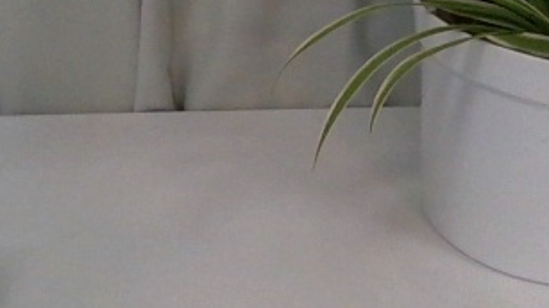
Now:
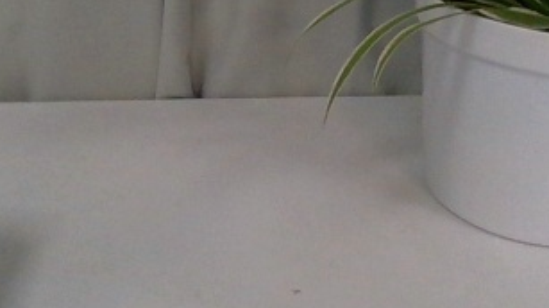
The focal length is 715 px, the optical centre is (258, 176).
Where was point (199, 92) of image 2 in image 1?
[181, 103]
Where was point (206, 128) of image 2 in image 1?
[188, 145]
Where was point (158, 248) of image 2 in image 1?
[133, 290]
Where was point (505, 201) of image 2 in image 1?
[511, 237]
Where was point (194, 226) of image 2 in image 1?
[172, 263]
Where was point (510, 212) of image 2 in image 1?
[517, 249]
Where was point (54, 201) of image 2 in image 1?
[21, 233]
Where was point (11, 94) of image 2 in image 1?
out of view
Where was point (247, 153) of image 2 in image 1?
[231, 175]
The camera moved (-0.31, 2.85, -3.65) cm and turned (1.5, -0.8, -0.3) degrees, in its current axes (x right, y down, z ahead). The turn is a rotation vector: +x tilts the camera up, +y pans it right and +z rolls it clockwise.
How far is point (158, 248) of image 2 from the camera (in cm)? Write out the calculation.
Match in image 1: (133, 290)
Lens distortion: small
Corrected for the turn = (133, 290) rotated by (-1.5, 0.8, 0.3) degrees = (142, 308)
Shift in y = 308 - 248 = 60 px
Pixels from centre = 308 - 176 = 132 px
Depth = (focal length * move down - pixels from centre * move ahead) / shift = (715 * 2.85 - 132 * (-3.65)) / 60 = (2037.75 - (-481.8)) / 60 = 2519.55 / 60 = 42.0 cm
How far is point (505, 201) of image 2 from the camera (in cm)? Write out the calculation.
Match in image 1: (511, 237)
Lens distortion: small
Corrected for the turn = (511, 237) rotated by (-1.5, 0.8, 0.3) degrees = (523, 258)
Shift in y = 258 - 201 = 57 px
Pixels from centre = 258 - 176 = 82 px
Depth = (focal length * move down - pixels from centre * move ahead) / shift = (715 * 2.85 - 82 * (-3.65)) / 57 = (2037.75 - (-299.3)) / 57 = 2337.05 / 57 = 41.0 cm
